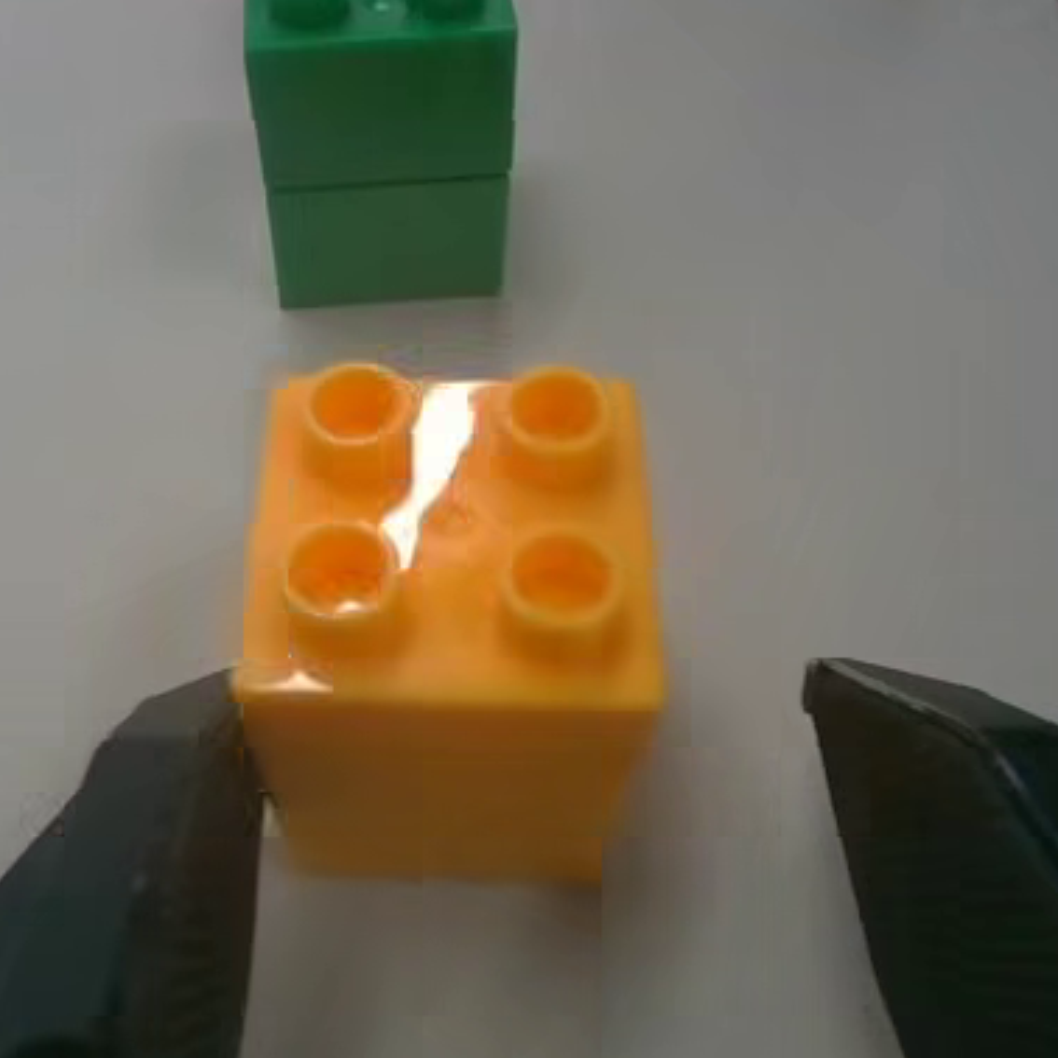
The real-world width of the orange brick at (452,675) is close to three centimetres.
The orange brick at (452,675) sits eight centimetres from the camera.
The distance from the camera to the green brick at (382,40) comes out to twelve centimetres.
